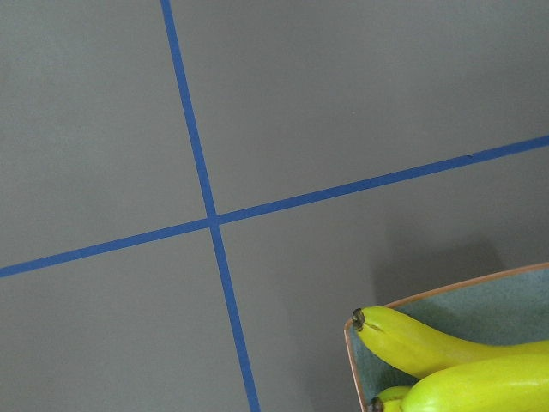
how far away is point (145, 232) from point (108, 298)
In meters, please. Approximately 0.080 meters.
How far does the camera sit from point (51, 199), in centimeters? Approximately 43.7 centimeters.
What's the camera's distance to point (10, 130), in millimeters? Approximately 448 millimeters.
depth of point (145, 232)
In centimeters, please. Approximately 42.4 centimeters.
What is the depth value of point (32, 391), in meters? Approximately 0.423 meters.
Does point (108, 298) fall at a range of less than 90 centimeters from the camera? Yes.
